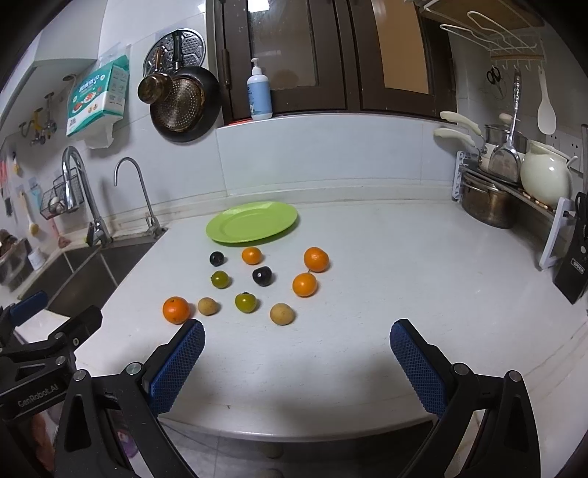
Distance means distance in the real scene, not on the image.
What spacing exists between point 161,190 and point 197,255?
0.356 m

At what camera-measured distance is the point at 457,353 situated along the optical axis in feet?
0.661

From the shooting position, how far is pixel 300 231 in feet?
1.634

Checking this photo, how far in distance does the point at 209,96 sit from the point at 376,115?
449 mm

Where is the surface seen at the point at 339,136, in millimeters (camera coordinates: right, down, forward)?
(112, -314, 545)

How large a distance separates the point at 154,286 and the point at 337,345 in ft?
1.119

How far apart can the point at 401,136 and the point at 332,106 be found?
220 mm

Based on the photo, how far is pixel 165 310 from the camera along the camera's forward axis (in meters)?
0.274

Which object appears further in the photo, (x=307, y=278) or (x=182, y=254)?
(x=182, y=254)

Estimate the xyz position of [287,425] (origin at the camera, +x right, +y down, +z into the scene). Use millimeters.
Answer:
(-9, 161, 168)

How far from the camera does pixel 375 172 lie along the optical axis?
23.51 inches

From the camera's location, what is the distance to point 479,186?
441 mm

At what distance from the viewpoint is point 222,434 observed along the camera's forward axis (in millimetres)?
162

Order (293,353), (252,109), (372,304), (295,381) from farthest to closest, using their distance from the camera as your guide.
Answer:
(252,109) > (372,304) > (293,353) > (295,381)

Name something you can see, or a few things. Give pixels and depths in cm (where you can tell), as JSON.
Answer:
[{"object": "tan fruit", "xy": [282, 314], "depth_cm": 26.9}, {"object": "cream jug", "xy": [545, 172]}, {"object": "empty green plate", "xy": [251, 222], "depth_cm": 54.7}, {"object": "knife block", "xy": [575, 264]}, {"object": "largest", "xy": [176, 310], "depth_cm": 27.4}, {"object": "pot", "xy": [488, 206], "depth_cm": 43.4}]

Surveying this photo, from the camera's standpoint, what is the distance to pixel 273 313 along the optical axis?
0.895 feet

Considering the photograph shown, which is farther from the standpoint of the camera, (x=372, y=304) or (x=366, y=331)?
(x=372, y=304)

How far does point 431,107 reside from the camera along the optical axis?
52.3cm
